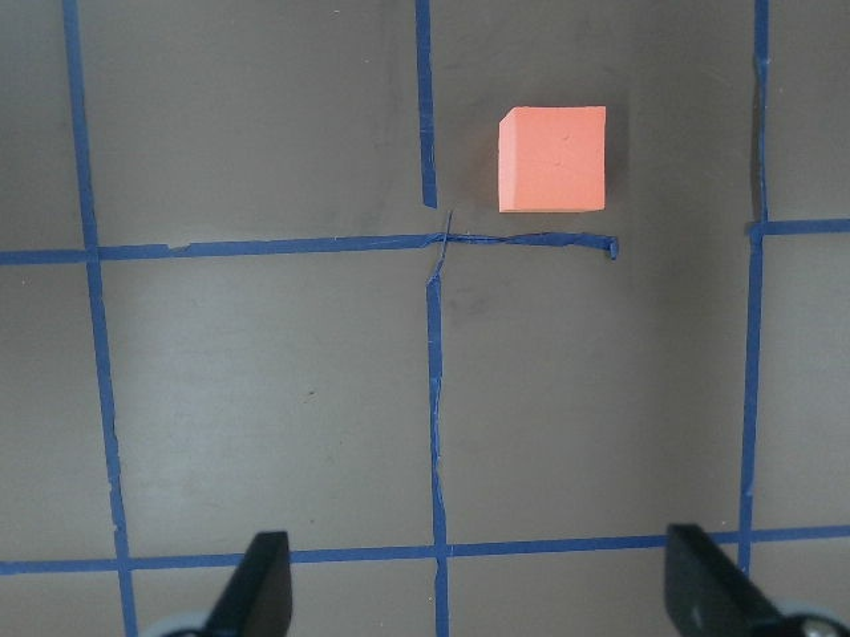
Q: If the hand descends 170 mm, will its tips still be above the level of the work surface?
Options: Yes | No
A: Yes
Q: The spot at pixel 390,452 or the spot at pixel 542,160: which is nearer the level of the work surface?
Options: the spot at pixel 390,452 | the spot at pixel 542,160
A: the spot at pixel 390,452
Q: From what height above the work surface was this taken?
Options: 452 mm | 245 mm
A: 452 mm
